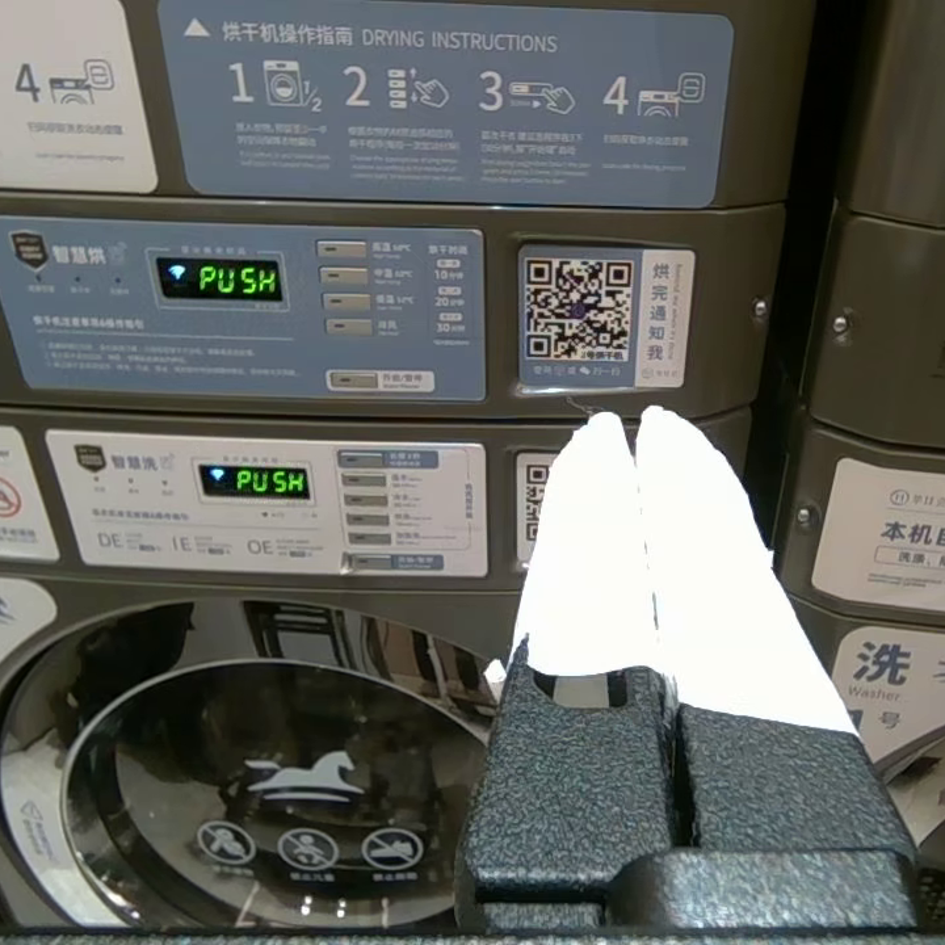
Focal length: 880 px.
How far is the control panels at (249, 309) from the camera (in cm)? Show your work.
True size ≈ 27.7 cm
Endpoints: (0, 303), (483, 316)
Apparent size = sqrt((483 - 0)^2 + (316 - 303)^2) = 483 px
Depth = focal length * true size / apparent size = 880 * 27.7 / 483 = 50.5 cm
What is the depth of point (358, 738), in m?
0.705
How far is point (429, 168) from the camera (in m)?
0.458
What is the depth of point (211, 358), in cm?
51.2
